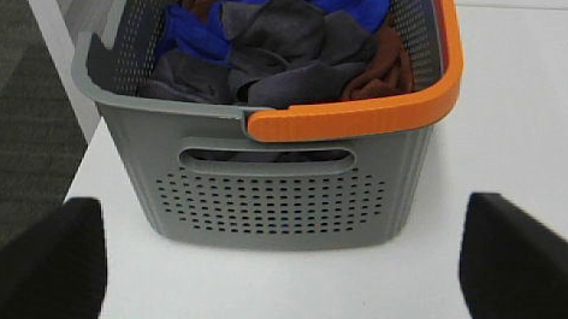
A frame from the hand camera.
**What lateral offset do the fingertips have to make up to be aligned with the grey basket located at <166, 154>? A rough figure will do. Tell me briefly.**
Estimate: 8cm to the left.

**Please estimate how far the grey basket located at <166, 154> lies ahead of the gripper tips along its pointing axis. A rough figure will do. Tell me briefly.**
Roughly 26cm ahead of the tips.

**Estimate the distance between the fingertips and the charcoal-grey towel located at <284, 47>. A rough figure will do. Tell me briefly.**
Close to 41cm.

